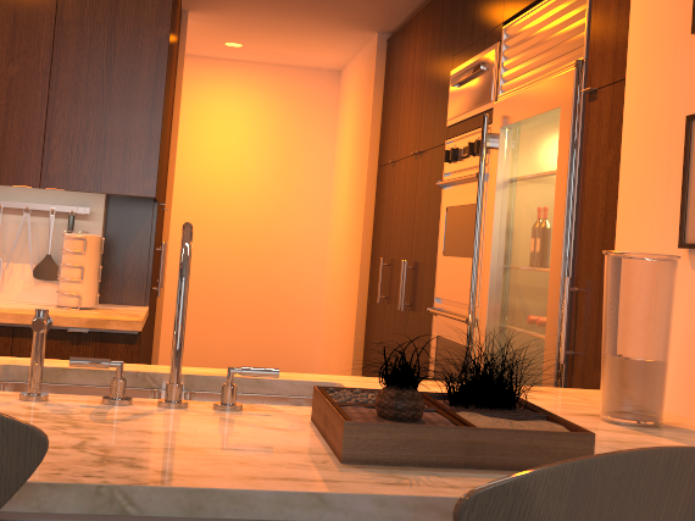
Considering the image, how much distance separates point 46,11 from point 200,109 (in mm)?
3893

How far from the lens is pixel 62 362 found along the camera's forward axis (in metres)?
2.54

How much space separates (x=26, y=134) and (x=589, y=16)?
2231 mm

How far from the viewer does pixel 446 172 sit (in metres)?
4.82

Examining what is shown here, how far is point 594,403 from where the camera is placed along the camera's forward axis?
2.51 m

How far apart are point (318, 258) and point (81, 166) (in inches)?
162

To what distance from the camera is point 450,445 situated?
161 cm

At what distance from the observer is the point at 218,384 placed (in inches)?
99.1

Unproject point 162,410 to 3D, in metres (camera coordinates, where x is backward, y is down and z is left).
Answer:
(-1.95, 0.27, 0.33)

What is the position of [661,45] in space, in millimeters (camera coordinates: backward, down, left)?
(-2602, -525, -769)

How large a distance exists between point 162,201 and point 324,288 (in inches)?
106

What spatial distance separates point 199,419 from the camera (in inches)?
74.5

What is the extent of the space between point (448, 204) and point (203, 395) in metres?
2.44

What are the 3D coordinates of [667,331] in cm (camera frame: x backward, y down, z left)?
(-219, 14, -65)

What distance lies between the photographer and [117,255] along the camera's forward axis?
15.4ft

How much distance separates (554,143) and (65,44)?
199 centimetres

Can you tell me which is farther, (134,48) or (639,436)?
(134,48)

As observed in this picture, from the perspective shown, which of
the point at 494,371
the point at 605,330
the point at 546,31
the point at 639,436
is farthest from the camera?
the point at 546,31

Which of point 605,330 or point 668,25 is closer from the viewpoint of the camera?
point 605,330

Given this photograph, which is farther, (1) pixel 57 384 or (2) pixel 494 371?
(1) pixel 57 384

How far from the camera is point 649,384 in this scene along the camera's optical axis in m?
2.17

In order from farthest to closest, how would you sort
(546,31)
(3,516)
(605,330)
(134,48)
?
(134,48) > (546,31) > (605,330) > (3,516)

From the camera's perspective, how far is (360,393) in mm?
1925
